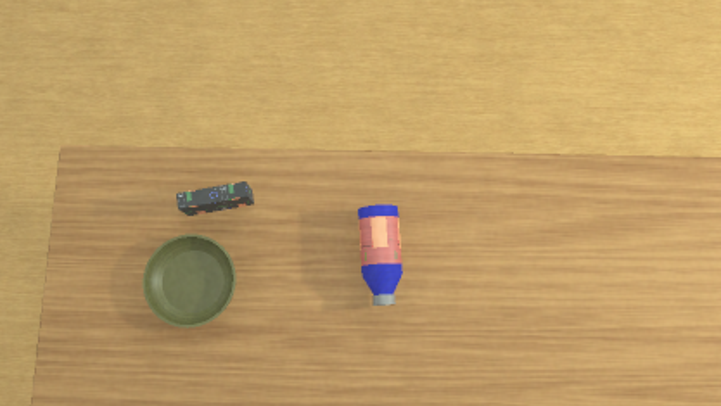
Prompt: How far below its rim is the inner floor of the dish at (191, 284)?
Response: 2 centimetres.

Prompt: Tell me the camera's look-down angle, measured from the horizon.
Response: 80°.

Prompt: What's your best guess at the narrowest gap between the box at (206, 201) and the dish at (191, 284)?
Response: 3 centimetres.

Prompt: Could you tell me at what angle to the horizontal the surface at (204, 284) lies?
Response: 0°.

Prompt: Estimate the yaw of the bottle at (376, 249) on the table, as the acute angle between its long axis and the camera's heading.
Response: 5°.

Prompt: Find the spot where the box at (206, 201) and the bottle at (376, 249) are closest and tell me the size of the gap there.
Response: 14 centimetres.

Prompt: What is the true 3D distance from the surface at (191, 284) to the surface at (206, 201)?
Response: 12 centimetres.

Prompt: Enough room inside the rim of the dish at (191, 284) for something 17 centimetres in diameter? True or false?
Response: False.

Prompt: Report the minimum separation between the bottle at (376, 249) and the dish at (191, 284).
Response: 17 centimetres.

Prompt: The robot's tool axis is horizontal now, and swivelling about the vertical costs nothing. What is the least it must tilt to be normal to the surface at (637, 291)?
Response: 90°.

